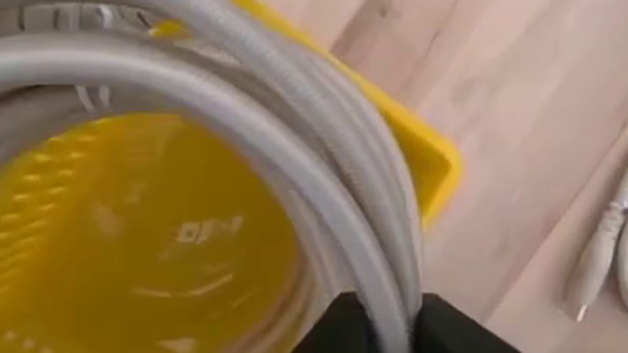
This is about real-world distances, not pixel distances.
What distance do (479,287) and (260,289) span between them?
0.107m

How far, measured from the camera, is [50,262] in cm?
20.9

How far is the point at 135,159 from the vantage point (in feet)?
0.700

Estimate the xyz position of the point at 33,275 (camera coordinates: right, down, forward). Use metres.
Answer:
(-0.106, 0.038, 0.205)

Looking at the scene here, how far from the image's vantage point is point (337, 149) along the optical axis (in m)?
0.084

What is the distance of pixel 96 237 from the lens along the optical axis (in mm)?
215

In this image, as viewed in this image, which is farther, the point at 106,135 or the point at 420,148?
the point at 106,135

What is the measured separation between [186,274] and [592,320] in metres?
0.207

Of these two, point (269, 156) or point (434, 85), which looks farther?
point (434, 85)

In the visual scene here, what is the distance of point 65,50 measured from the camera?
7.4 centimetres

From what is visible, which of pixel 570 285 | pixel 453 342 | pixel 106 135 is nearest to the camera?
pixel 453 342

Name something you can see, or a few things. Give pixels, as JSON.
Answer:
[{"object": "cream cable coil", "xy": [108, 108]}]

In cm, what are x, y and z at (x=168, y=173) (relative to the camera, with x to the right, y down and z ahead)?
(-5.7, -0.1, 21.7)

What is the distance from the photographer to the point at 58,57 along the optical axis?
7.3cm

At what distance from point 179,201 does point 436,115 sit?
0.116 meters

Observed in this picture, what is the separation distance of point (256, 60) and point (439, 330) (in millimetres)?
51

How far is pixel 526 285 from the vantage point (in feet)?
0.847

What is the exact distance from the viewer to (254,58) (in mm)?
81
